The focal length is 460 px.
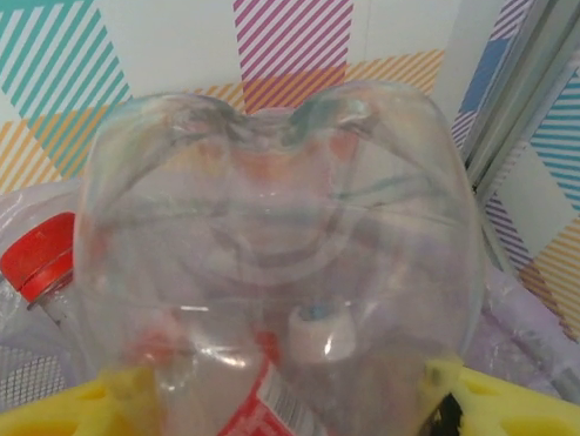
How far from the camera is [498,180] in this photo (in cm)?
51.9

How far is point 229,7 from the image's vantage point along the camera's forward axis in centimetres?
31.5

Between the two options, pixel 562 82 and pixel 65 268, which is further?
pixel 562 82

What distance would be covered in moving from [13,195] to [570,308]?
18.67 inches

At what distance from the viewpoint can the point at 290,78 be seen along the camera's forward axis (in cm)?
38.0

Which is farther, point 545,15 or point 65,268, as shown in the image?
point 545,15

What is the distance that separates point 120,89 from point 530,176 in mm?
393

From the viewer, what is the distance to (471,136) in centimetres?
49.8

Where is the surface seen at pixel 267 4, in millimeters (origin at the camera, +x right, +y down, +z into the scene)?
(-16, -148, 319)

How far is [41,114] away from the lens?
35.2cm

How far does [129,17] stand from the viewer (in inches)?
11.95

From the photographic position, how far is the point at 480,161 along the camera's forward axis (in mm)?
502

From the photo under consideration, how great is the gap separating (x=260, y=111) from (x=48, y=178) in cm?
20.2

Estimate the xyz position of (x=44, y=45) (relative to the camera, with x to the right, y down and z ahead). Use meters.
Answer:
(-0.166, -0.117, 0.305)

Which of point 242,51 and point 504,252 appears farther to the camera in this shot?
point 504,252

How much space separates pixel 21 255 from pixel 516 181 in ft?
1.571

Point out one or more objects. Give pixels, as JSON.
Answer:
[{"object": "clear bottle", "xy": [272, 241]}]

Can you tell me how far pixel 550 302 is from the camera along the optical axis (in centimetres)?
47.4
